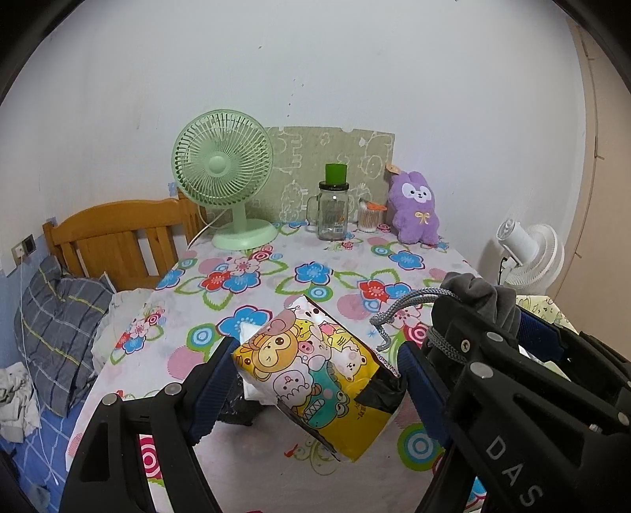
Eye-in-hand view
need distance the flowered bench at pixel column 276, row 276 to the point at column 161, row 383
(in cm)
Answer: 28.4
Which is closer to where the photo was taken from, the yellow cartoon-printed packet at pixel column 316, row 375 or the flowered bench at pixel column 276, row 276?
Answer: yellow cartoon-printed packet
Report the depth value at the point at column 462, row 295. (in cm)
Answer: 10.2
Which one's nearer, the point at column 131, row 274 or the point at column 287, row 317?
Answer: point at column 287, row 317
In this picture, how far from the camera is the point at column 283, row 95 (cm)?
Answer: 51.8
